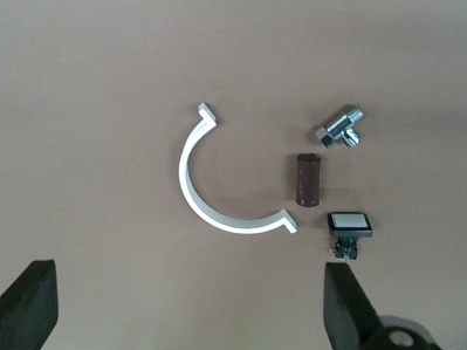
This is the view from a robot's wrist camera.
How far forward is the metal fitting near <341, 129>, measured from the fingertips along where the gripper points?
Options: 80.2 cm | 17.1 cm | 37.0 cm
37.0 cm
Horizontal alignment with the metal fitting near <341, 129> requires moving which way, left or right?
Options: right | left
right
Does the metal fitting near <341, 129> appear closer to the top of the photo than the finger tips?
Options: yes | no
yes
